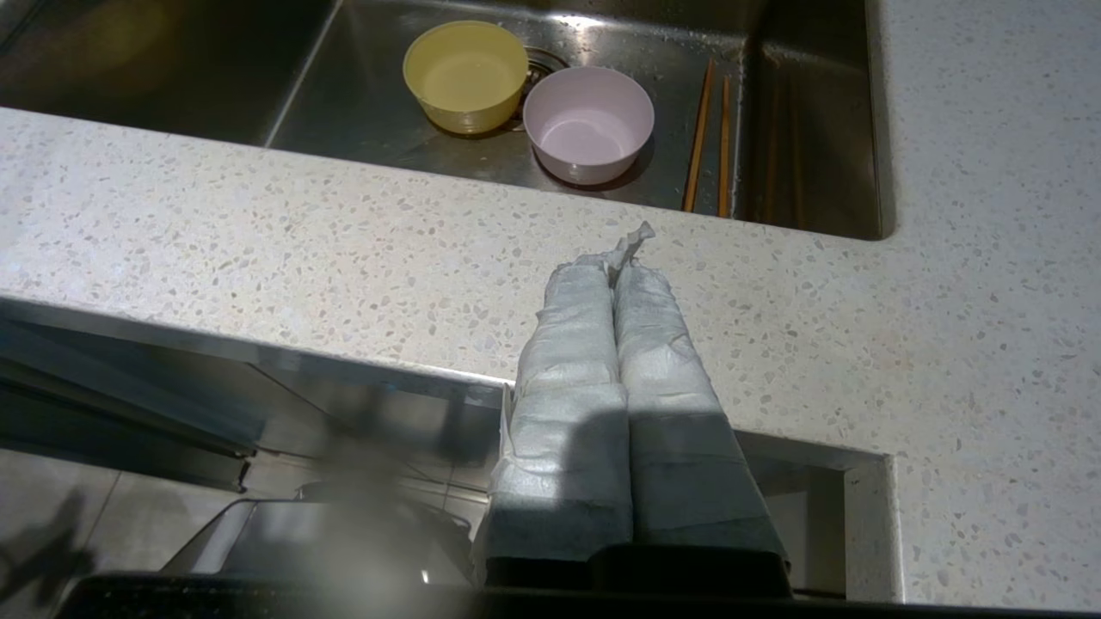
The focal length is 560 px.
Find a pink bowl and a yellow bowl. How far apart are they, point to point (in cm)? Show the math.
Pink bowl: pixel (587, 108), depth: about 54.6 cm
Yellow bowl: pixel (464, 67), depth: about 55.9 cm
Difference in the image plane: about 13.1 cm
Depth difference = 55.9 - 54.6 = 1.3 cm
Distance = sqrt(difference in the image plane^2 + depth difference^2) = sqrt(13.1^2 + 1.3^2) = 13.2 cm
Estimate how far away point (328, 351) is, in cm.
23.7
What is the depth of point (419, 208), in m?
0.267
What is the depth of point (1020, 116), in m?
0.280
